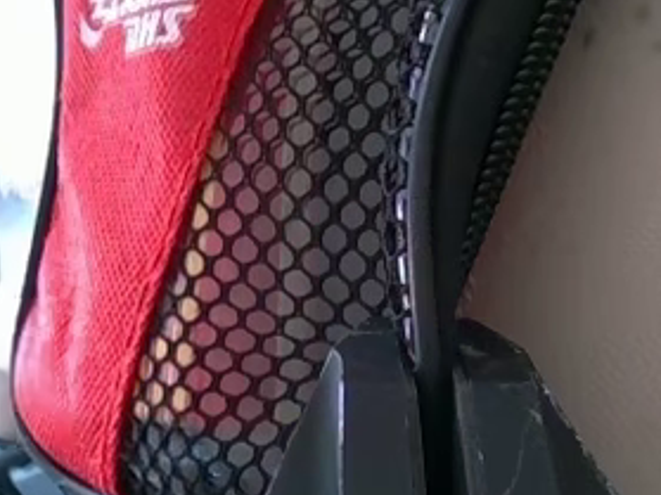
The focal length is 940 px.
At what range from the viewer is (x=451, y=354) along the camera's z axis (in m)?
0.10

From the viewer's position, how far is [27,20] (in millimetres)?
221

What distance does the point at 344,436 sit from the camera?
3.57 inches

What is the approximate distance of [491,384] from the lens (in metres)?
0.10
